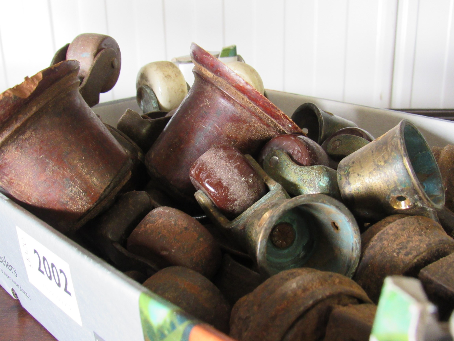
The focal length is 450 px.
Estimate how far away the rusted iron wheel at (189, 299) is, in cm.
13.0
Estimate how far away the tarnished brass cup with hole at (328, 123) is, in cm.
23.5
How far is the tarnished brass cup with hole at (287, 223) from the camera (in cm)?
15.2
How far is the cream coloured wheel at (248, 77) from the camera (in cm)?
25.9
